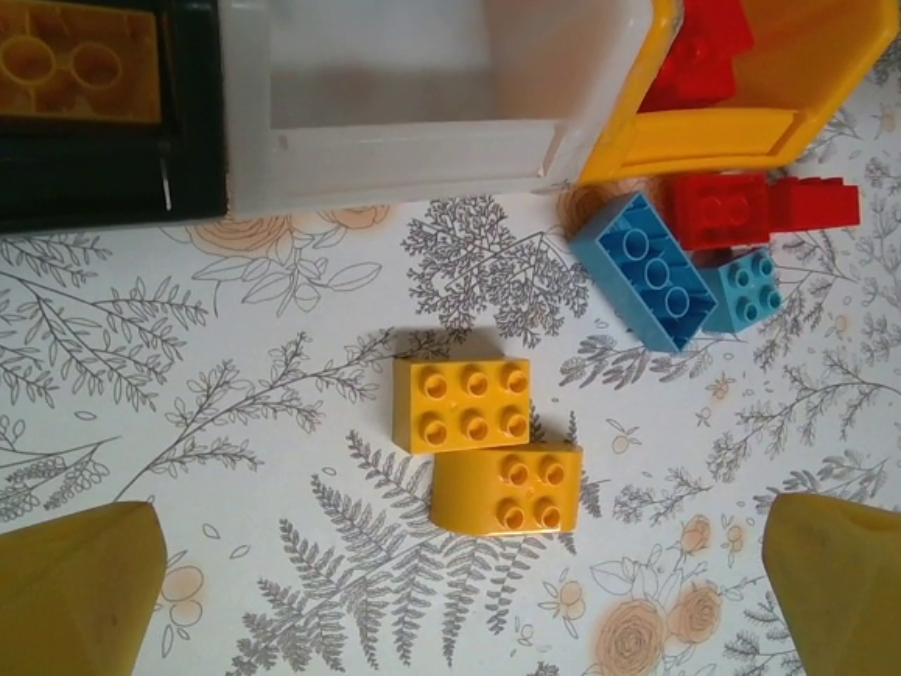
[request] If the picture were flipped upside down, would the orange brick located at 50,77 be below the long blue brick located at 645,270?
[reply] Yes.
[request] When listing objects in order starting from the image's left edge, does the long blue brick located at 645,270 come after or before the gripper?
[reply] After.
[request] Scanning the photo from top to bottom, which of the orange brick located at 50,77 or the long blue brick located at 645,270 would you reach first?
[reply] The orange brick.
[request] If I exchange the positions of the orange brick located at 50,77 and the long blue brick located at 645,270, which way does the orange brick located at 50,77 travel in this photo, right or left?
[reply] Right.
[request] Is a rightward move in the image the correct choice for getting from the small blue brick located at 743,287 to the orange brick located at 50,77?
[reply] No.
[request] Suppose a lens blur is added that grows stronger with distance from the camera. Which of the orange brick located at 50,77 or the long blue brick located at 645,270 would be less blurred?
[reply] The orange brick.
